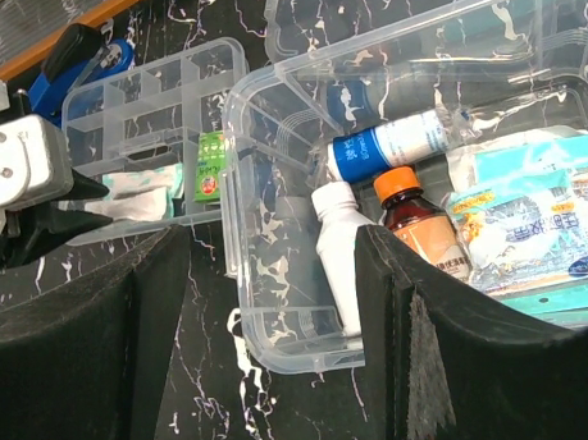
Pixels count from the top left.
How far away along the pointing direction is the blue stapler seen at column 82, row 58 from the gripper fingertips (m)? 0.309 m
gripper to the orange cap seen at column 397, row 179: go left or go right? right
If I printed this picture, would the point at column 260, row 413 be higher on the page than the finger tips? no
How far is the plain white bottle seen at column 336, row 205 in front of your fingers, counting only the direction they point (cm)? 12.2 cm
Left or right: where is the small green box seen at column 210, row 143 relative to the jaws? left
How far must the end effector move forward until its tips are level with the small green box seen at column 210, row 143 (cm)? 20.4 cm
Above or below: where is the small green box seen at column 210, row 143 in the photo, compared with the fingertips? above
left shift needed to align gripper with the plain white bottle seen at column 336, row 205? no
